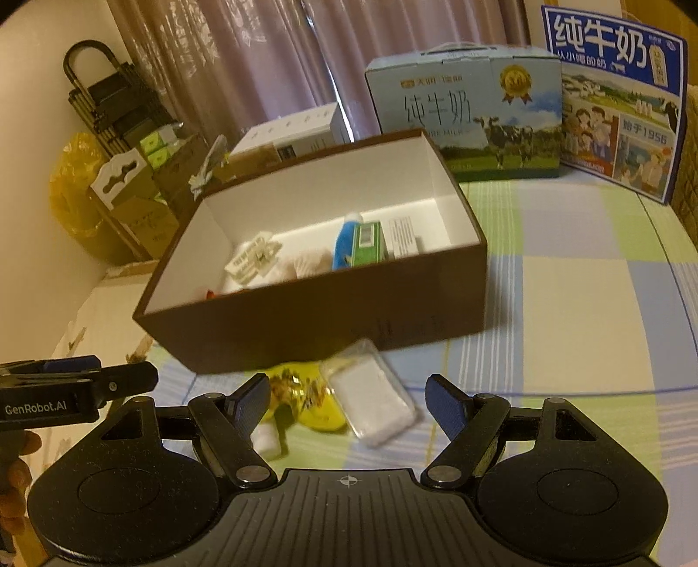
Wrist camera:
### Is the spot at [499, 357] nearer than 60 cm to the camera or not? Return a boolean.
true

### Does the spot at [165, 53] appear deeper in the image than the checked tablecloth near [580, 297]? Return a boolean.
true

### Which one is less deep in the scene, the spot at [331, 31] or the spot at [323, 76]?
the spot at [331, 31]

### Is the spot at [272, 106] nearer to the camera than the spot at [95, 154], or the other way round?
the spot at [95, 154]

### Give me the depth of the spot at [230, 43]. Measure in centimeters.
107.5 cm

### Distance from the spot at [331, 31] to the checked tablecloth near [580, 297] in centimeters?
133.4 cm

